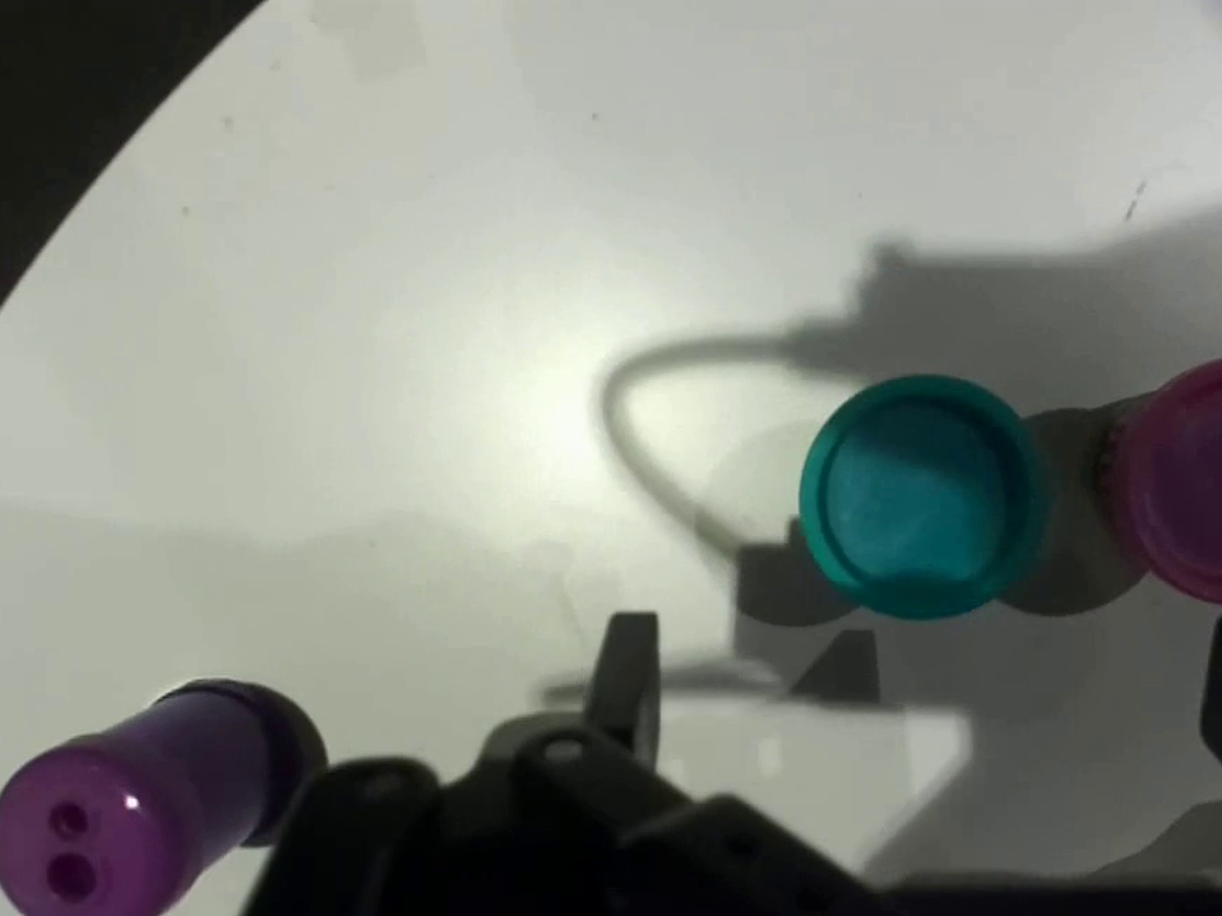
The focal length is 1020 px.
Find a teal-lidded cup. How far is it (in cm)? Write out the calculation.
Location: (925, 496)
Edge pixels: (801, 534), (1038, 463)
Size in pixels = sqrt((1038 - 801)^2 + (534 - 463)^2) = 247 px
True size ≈ 5.1 cm
Distance = focal length * true size / size in pixels = 1020 * 5.1 / 247 = 21.1 cm
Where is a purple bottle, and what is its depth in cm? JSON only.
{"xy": [119, 823], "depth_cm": 22.7}
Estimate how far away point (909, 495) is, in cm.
21.5
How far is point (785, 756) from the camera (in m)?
0.28
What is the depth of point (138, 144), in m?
0.27
